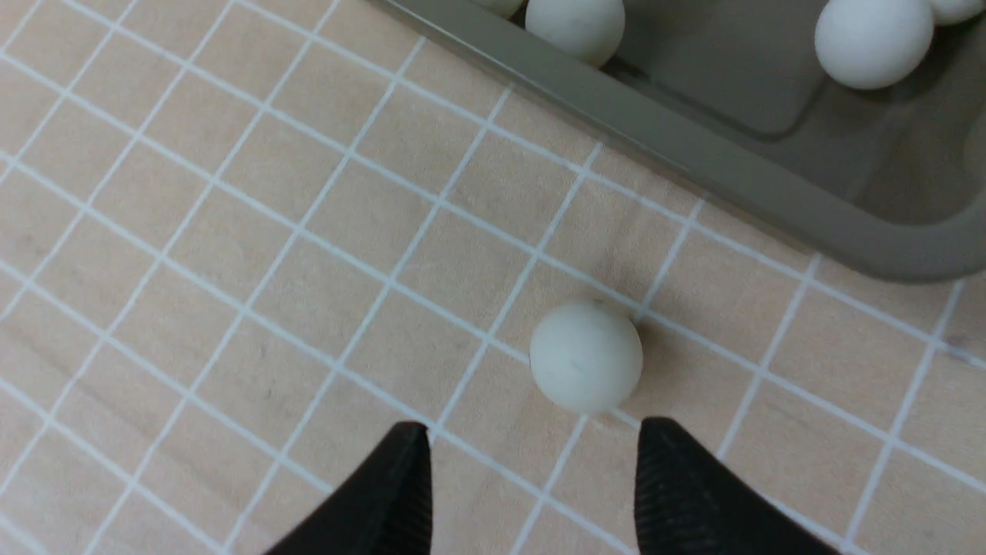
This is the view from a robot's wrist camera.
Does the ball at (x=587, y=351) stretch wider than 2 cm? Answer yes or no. yes
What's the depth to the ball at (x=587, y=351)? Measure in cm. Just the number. 23.2
